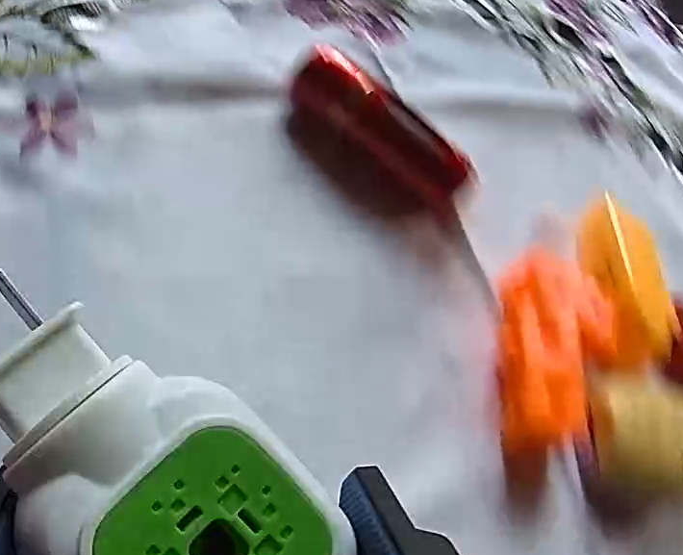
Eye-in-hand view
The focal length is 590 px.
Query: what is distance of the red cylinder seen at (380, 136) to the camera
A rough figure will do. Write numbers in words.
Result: Nineteen centimetres
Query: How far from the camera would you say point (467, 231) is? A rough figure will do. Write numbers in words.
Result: Twenty-one centimetres
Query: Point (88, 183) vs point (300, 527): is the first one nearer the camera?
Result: No
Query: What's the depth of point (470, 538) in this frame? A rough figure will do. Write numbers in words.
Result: Fifteen centimetres
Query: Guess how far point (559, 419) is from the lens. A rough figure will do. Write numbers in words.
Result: Sixteen centimetres
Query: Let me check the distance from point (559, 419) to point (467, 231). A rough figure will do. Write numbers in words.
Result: Eight centimetres
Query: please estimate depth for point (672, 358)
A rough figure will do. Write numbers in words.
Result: Twenty-two centimetres
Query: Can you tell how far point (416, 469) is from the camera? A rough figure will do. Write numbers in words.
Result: Sixteen centimetres
